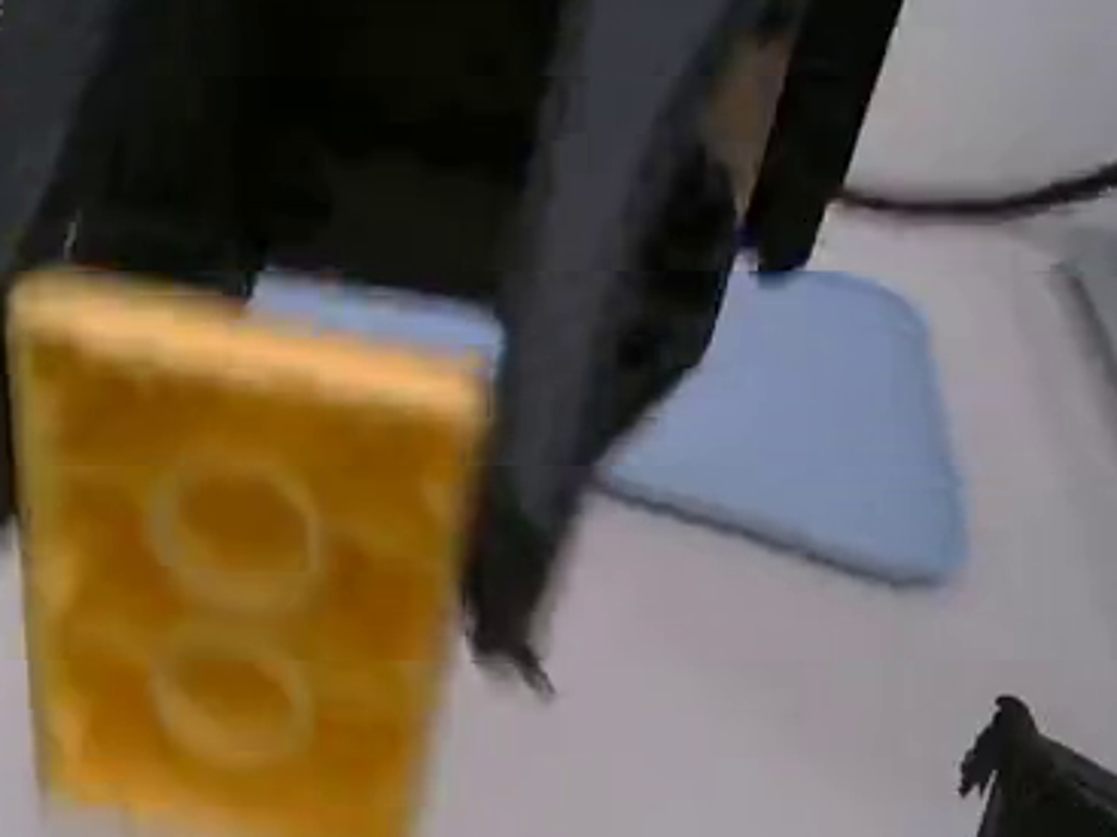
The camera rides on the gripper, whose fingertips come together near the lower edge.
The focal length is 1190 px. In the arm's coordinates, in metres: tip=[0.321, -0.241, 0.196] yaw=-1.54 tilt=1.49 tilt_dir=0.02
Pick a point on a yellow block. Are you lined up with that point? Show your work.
Yellow block: pixel (241, 598)
Going straight down, the gripper lands at: (400, 811)
Offset right in the image ≈ -0.013 m
Offset up in the image ≈ -0.006 m, after correcting for the viewing angle (in raw pixels, the point is above the landing spot)
Image right, in the arm's axes = (cos(yaw), sin(yaw)) = (cos(-1.54), sin(-1.54)) = (0.031, -1.000)
Image up, in the arm's axes = (-sin(yaw), cos(yaw)) = (1.000, 0.031)
Move = offset right × image right + offset up × image up = -0.013 × (0.031, -1.000) + (-0.006) × (1.000, 0.031) = (-0.006, 0.013) m
New position = tip + move = (0.321, -0.241) + (-0.006, 0.013) = (0.315, -0.228) m
Length of the move = √((-0.006)² + 0.013²) = 0.014 m
Lined up (within 0.02 m)? 0.014 < 0.02, so yes
